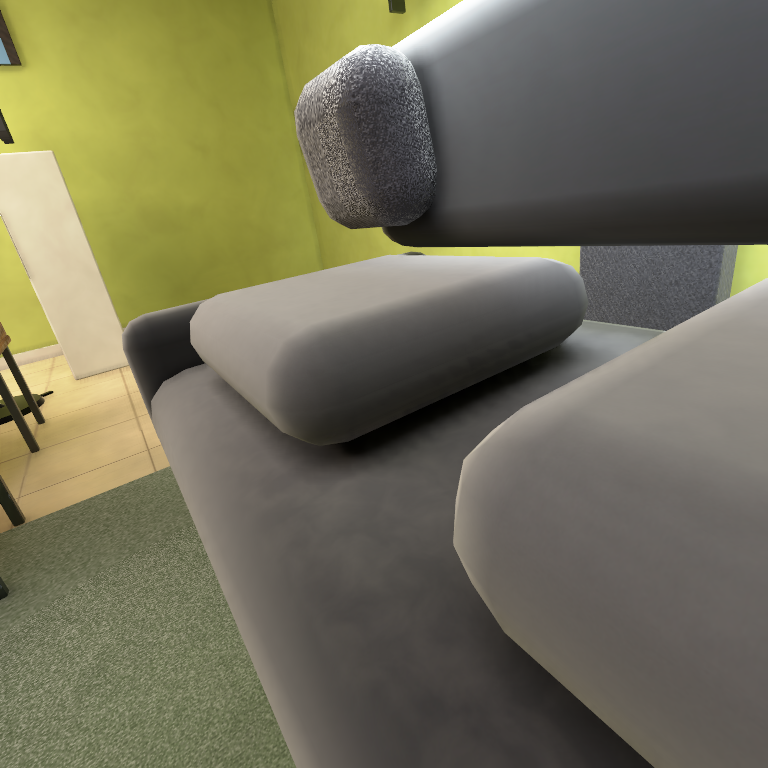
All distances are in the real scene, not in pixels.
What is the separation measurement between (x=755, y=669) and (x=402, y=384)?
1.347ft

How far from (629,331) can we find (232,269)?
13.008ft

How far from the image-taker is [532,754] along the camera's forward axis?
25.0 centimetres

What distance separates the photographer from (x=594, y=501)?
19.8cm

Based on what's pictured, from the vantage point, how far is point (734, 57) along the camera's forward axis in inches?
21.04

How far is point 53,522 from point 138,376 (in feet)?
2.238

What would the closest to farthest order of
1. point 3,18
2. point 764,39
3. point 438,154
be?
point 764,39, point 438,154, point 3,18

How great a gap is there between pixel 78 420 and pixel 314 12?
341.7cm

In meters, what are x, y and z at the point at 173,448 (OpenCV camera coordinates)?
(-0.385, 0.118, 0.795)

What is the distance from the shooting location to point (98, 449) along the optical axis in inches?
70.66

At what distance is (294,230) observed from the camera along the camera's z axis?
440.8 centimetres

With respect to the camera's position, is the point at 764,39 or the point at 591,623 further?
the point at 764,39

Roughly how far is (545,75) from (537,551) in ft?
2.686

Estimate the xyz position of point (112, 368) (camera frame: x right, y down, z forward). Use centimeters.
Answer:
(-179.8, -10.3, 288.0)

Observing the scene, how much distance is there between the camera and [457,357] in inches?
22.42

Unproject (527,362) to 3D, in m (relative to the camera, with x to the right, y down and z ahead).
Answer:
(0.259, -0.039, 0.784)

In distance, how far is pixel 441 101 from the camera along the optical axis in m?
0.929

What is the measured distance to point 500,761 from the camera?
0.826 ft

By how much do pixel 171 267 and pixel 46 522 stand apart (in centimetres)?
305.4

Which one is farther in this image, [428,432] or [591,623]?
[428,432]

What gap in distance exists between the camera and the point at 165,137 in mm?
3618

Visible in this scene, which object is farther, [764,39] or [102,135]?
[102,135]

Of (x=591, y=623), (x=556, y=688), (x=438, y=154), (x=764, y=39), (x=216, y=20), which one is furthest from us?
(x=216, y=20)
